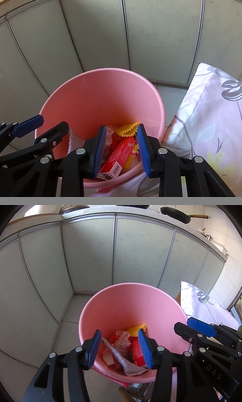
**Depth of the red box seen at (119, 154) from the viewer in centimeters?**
24.9

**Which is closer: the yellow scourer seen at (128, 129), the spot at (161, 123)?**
spot at (161, 123)

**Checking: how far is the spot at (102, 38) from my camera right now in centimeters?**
66.6

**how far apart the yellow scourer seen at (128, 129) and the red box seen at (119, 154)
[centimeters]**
8.1

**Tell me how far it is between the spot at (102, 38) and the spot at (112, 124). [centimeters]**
53.8

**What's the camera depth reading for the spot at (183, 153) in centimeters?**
13.4

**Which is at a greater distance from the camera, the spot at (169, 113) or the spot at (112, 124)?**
spot at (169, 113)

